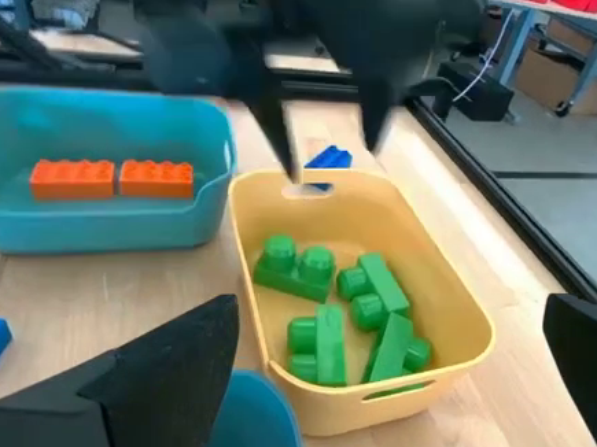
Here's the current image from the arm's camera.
**Do you know how far the fingertips are from the green block at (299, 279)? Use cm. Round it.**
about 24 centimetres

**Please report the distance between the lens and the orange block at (65, 180). Use cm. Round it.**
about 37 centimetres

**Sideways distance, fingertips to the orange block at (65, 180)? Use cm. Round it.**
left: 25 centimetres

